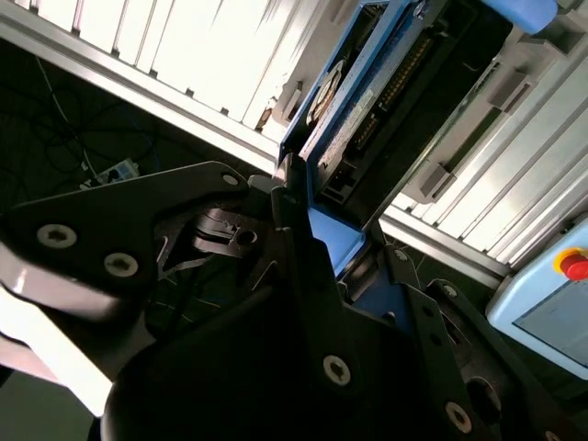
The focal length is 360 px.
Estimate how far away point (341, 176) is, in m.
0.135
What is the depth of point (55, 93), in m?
1.197
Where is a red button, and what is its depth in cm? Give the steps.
Position in the image: (574, 265)
Endpoints: (574, 254), (574, 279)
Span in the image = 279 − 254 = 25 px
Physical span ≈ 2.8 cm
Depth = focal length × physical span ÷ span in the image = 360 × 2.8 ÷ 25 = 40.3 cm
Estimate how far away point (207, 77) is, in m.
0.367
